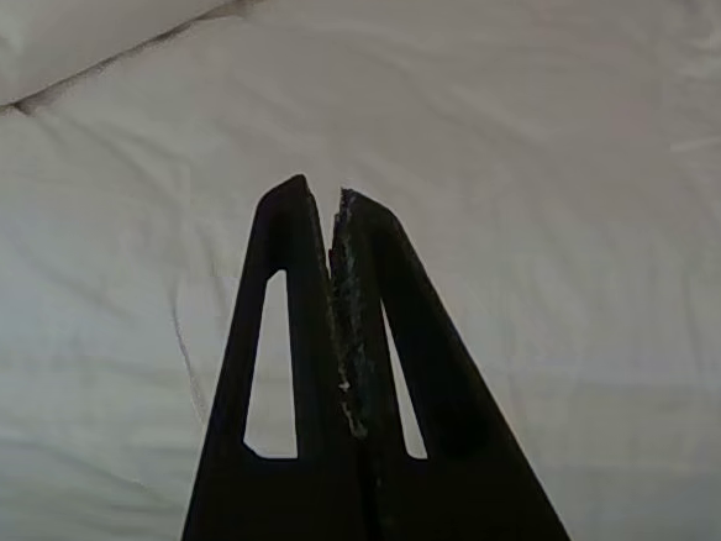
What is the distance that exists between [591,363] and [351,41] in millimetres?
296

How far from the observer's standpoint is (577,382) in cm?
41.9

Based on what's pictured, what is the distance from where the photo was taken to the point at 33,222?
0.434 m

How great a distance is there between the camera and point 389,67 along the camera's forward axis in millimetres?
559

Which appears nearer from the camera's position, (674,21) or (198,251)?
(198,251)

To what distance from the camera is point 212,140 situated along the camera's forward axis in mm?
489

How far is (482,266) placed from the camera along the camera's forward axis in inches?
17.17

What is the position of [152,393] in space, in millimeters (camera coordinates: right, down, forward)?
(-109, 64, 408)

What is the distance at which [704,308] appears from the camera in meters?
0.440

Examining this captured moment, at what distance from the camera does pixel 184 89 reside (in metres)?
0.524

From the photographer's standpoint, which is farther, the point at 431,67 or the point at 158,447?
the point at 431,67

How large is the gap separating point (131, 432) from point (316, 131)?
0.701 ft

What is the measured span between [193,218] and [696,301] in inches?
10.80

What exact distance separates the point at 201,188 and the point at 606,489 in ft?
0.894

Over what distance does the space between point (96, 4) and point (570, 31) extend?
34.0 cm

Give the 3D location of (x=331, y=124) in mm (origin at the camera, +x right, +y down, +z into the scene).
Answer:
(-20, -92, 504)

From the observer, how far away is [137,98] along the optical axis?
51.8 centimetres

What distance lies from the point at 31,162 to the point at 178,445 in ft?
0.632

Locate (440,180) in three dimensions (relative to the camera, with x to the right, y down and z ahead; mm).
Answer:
(44, -52, 472)

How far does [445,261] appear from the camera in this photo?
437mm
